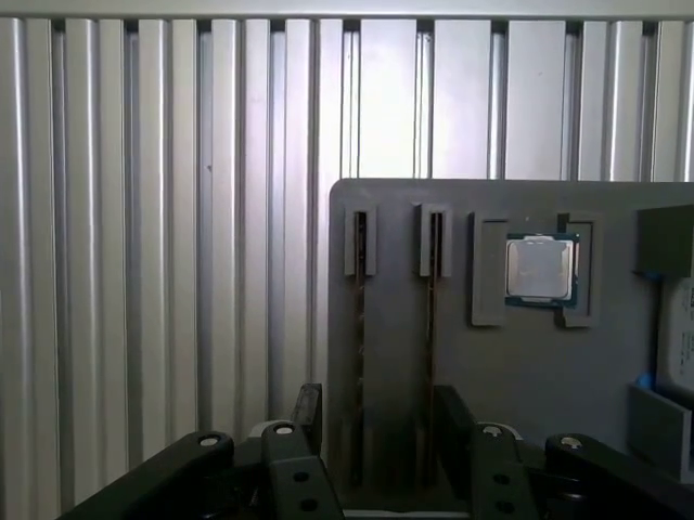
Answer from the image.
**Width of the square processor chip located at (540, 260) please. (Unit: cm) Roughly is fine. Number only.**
3

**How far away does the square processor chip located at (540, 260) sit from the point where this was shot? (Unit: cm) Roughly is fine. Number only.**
21

